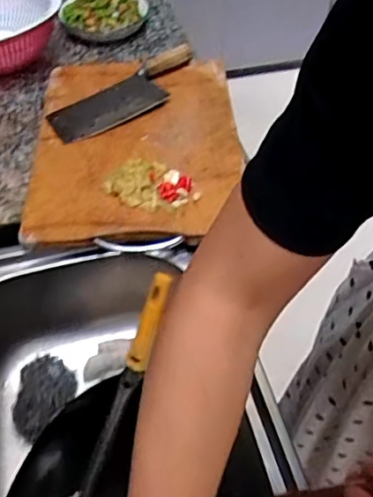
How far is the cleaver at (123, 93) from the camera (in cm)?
87.4
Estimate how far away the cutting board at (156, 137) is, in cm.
80.8
